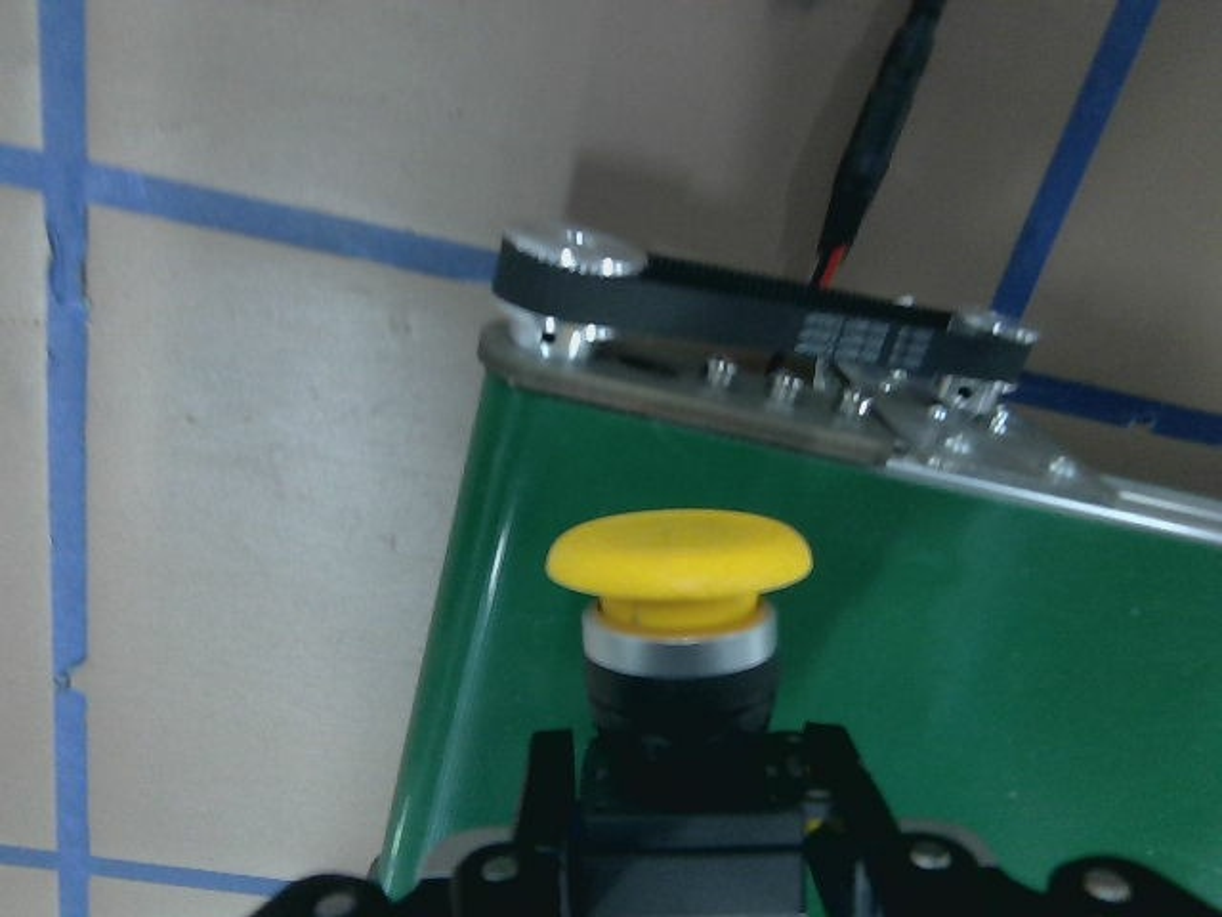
Input: Estimate the yellow-capped button's real width, not how big it looks in the image. In centimetres, please.
Output: ~2.0 cm
Input: Length of the yellow-capped button (longest side) in centimetres?
Output: ~4.3 cm
Input: Estimate how far from the lens the yellow-capped button is. In centimetres, please.
Output: ~13.5 cm
